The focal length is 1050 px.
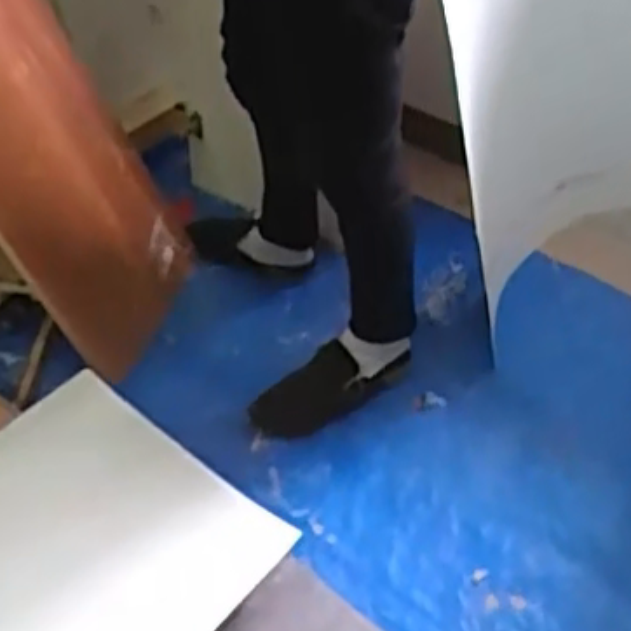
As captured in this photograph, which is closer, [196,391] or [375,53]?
[375,53]

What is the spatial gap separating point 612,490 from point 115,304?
902mm

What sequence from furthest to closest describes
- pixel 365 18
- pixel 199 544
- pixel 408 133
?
pixel 408 133
pixel 199 544
pixel 365 18

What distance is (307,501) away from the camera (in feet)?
5.464

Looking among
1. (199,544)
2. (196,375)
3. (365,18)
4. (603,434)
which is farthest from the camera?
(196,375)

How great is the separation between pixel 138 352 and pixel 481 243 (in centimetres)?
68.4

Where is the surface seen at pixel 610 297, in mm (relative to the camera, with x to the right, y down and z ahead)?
(531, -32, 1850)

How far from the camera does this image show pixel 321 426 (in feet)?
5.720

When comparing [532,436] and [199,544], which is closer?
[199,544]

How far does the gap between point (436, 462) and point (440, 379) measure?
5.98 inches

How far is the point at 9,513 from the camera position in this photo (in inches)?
63.65

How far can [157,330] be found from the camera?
193.7 cm

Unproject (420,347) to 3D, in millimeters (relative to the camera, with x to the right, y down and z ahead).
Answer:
(179, 54, 1772)

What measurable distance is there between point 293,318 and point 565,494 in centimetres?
61.0

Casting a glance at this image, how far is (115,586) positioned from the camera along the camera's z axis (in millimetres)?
1547

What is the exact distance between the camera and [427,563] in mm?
1584

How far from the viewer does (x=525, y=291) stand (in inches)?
73.63

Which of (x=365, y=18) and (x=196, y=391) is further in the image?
(x=196, y=391)

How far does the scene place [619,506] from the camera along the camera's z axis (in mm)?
1607

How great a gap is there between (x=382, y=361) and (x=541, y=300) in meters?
0.322

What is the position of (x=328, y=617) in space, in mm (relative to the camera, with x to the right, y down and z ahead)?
(21, 429, 1538)

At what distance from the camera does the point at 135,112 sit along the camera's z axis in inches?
90.35

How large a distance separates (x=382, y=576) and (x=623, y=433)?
18.11 inches
